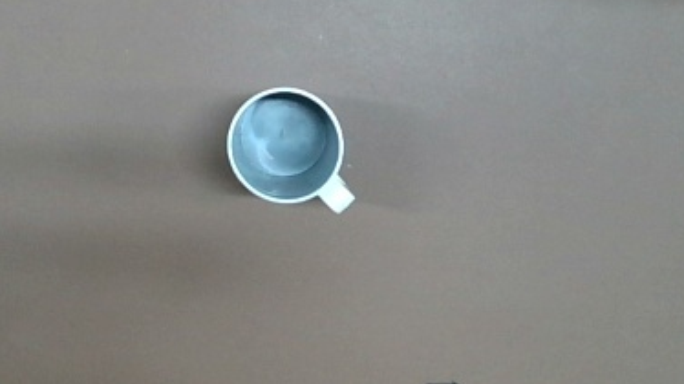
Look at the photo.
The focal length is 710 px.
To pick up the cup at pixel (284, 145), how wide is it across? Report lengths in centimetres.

9 cm

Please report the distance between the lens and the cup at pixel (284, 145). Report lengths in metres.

0.59 m

